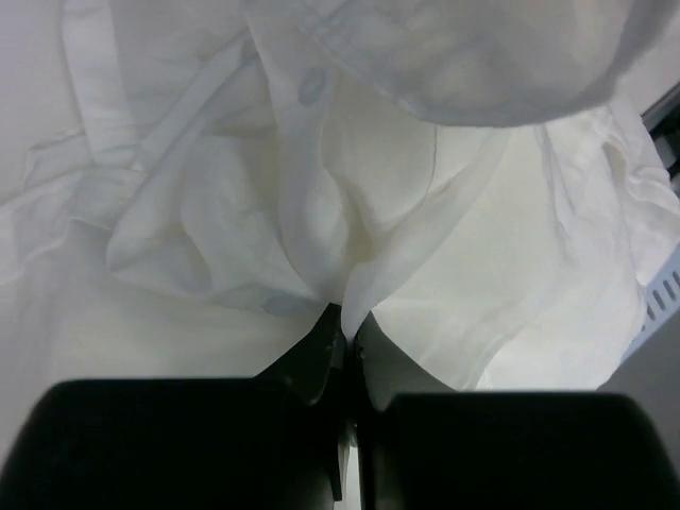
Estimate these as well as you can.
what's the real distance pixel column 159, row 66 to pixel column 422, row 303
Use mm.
It's about 171 mm.

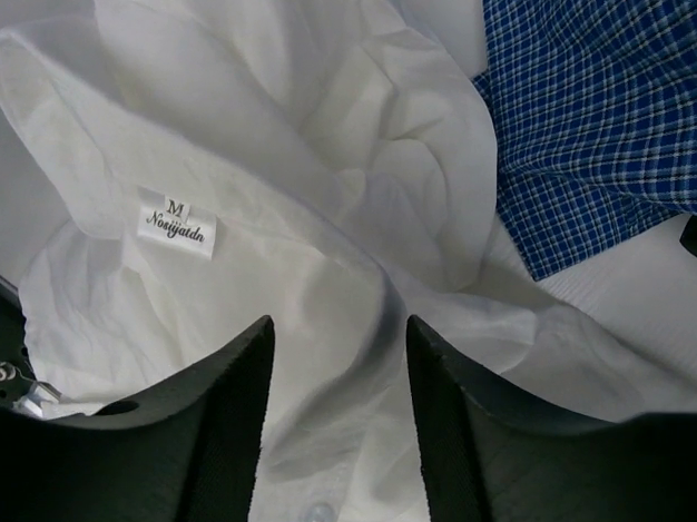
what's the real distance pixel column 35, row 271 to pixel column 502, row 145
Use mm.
It's about 303 mm.

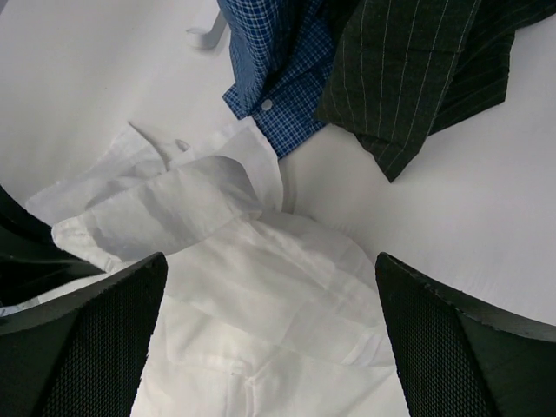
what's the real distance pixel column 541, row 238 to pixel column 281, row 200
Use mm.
It's about 234 mm.

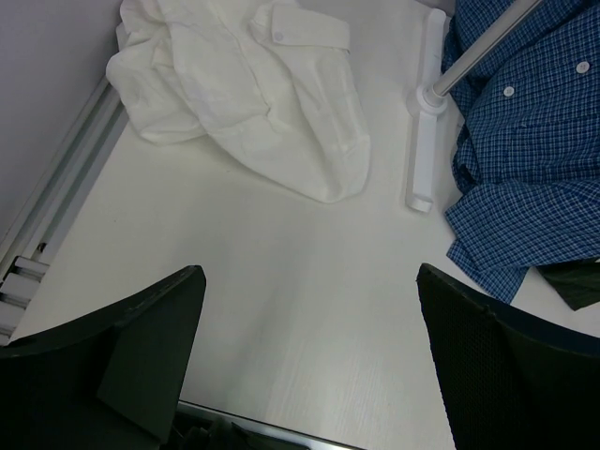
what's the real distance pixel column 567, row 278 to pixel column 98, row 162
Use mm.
It's about 610 mm.

